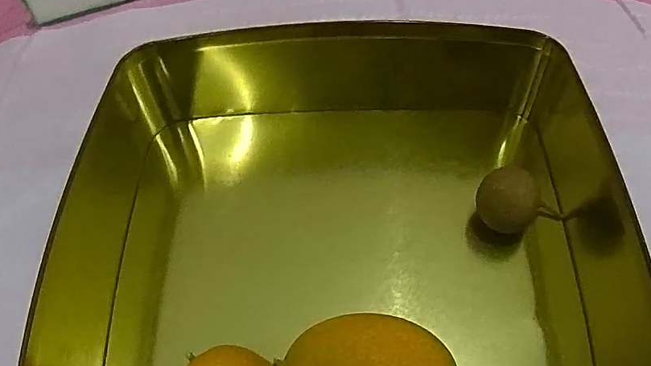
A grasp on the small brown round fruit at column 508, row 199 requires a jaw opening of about 2.5 cm.
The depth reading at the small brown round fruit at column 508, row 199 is 16.9 cm.
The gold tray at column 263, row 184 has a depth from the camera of 19.3 cm.
